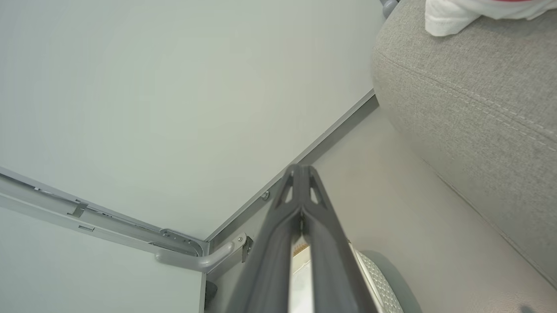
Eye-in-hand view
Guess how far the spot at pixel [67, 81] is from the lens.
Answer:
0.537m
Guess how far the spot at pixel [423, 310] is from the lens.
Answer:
0.399m
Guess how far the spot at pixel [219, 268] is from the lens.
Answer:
0.880m
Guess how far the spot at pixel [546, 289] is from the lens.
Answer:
0.299m
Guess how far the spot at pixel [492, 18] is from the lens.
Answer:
0.179m
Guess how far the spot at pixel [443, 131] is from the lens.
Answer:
0.229m
